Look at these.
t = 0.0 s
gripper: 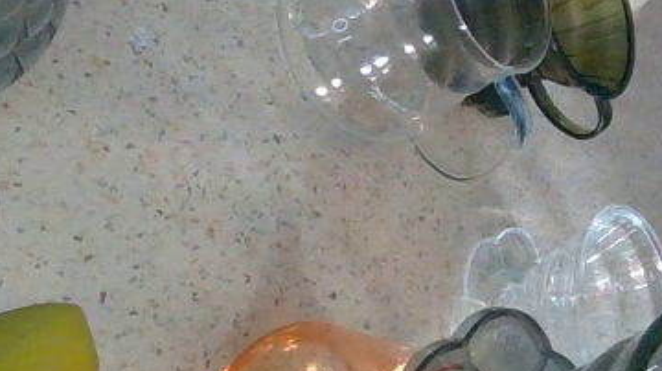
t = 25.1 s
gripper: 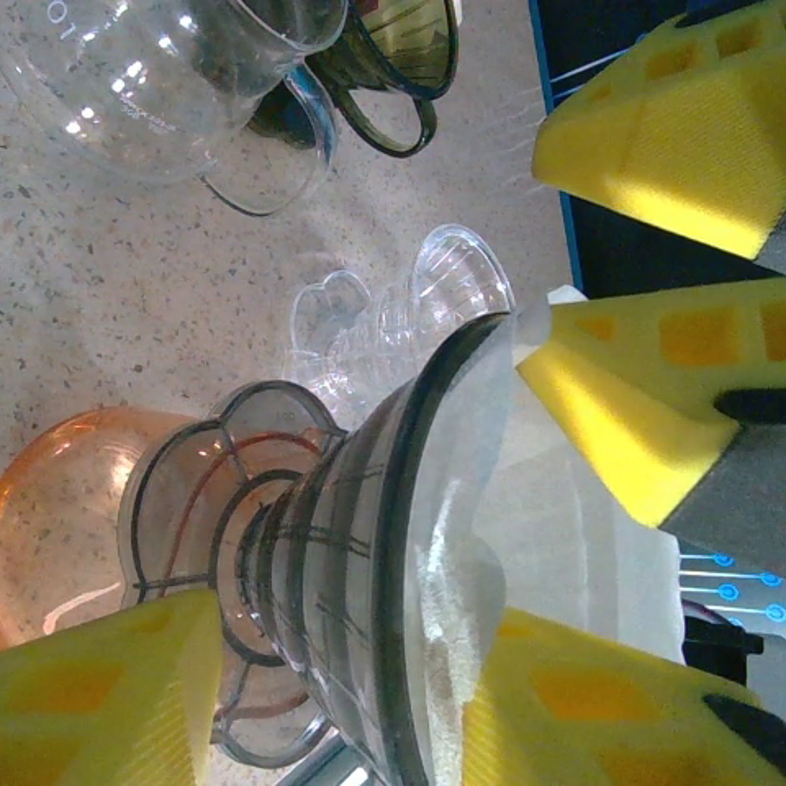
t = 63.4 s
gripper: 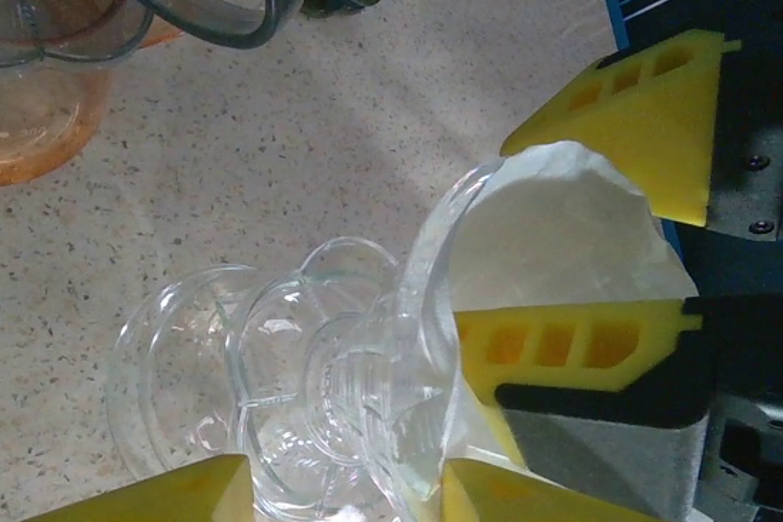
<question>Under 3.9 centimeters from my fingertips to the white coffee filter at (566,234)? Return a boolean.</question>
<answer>False</answer>
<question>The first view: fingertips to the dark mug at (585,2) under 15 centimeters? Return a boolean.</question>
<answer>False</answer>
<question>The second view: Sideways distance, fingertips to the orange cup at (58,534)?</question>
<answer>Left by 9.2 centimeters.</answer>
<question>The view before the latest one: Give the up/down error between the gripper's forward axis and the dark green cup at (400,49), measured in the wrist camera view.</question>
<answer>Up by 8.1 centimeters.</answer>
